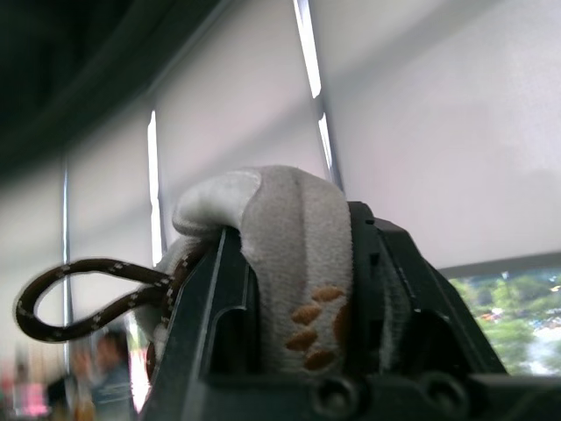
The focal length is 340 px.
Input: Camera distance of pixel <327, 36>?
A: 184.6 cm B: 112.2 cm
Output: B
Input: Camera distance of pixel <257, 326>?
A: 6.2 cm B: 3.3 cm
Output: A
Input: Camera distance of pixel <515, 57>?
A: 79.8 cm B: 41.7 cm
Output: A
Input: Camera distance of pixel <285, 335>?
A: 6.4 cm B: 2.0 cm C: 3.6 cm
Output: A
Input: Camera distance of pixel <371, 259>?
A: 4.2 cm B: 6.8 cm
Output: B
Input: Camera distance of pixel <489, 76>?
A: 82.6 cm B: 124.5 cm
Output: A
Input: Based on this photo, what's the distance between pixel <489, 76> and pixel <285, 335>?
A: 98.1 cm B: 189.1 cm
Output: A
